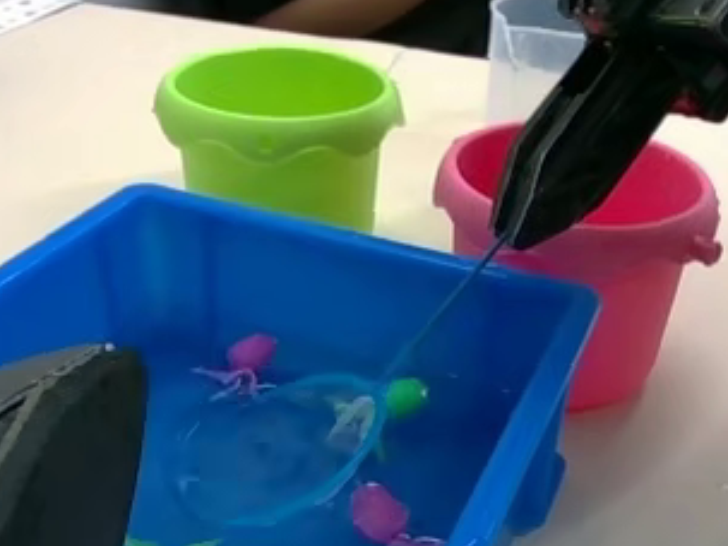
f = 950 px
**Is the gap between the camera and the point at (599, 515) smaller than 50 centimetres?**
yes

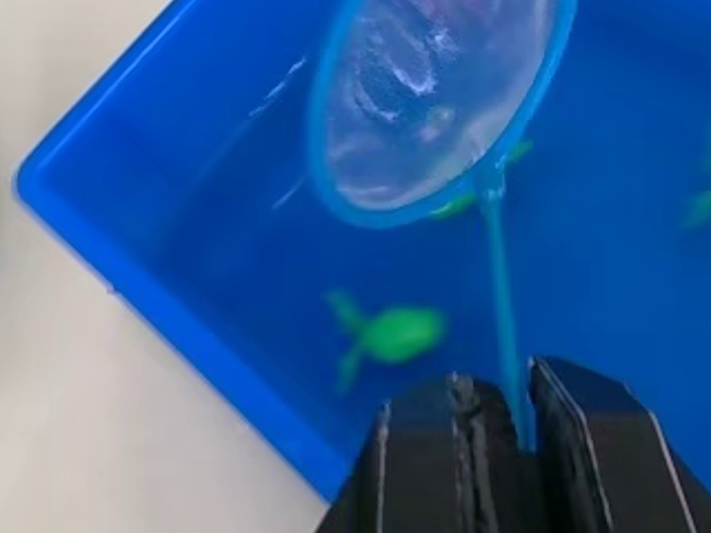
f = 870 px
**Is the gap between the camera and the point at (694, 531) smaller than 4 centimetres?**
no

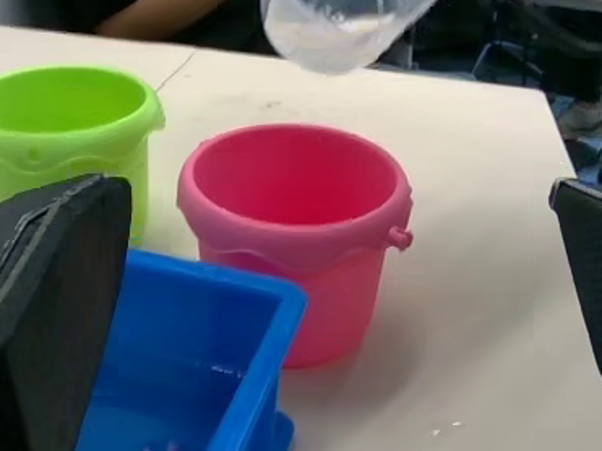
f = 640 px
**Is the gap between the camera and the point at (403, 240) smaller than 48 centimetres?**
yes

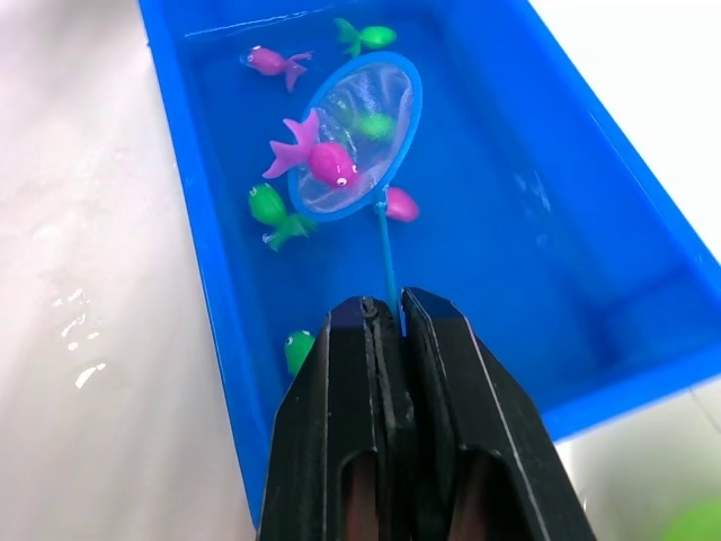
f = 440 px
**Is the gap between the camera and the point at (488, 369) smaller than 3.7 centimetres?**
no

